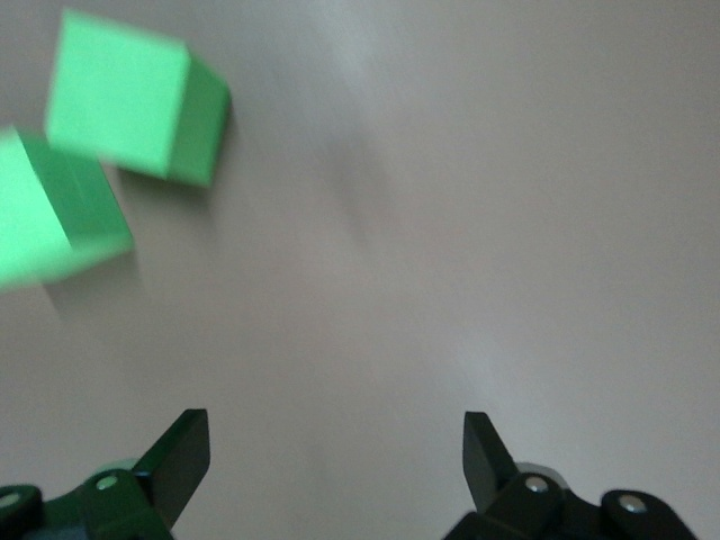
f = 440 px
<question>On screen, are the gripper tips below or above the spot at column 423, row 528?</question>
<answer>Above.</answer>
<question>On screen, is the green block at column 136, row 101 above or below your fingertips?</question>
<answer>Above.</answer>
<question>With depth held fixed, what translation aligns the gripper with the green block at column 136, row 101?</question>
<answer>Left by 9.9 cm and up by 14.1 cm.</answer>
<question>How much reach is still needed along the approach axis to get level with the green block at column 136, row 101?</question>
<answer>Around 5.7 cm.</answer>
